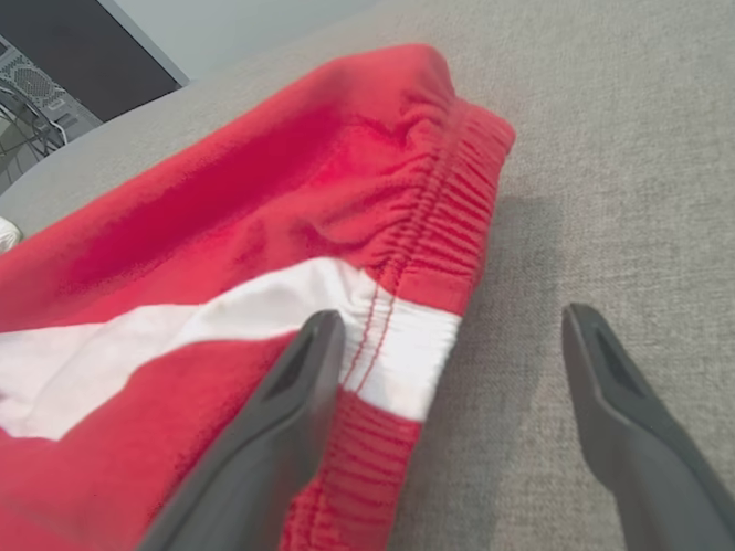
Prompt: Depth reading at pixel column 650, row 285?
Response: 12.3 cm

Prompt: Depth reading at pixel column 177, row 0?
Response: 67.3 cm

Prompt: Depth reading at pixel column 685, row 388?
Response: 10.7 cm

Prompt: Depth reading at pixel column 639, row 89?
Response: 16.0 cm

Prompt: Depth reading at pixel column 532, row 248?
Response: 14.7 cm

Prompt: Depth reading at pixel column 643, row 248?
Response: 12.9 cm

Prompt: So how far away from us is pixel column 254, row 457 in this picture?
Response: 7.5 cm

